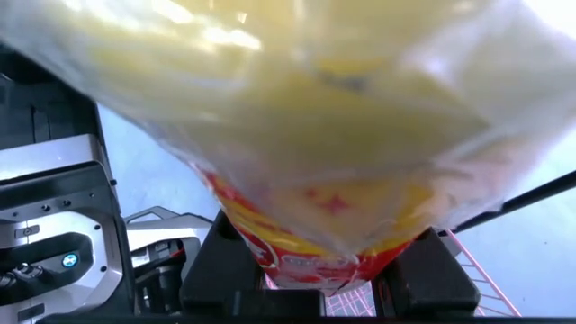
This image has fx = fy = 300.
Pixel (x=68, y=284) appears at a camera distance of 39.6 cm.
The depth of pixel (x=85, y=229) is 42.3 cm.
As far as I can tell, pixel (x=86, y=235) is 42.0 cm from the camera.
Between pixel (x=85, y=229) and pixel (x=13, y=202), the distance is 10.5 cm.
The image puts pixel (x=165, y=301) at a depth of 88.6 cm.
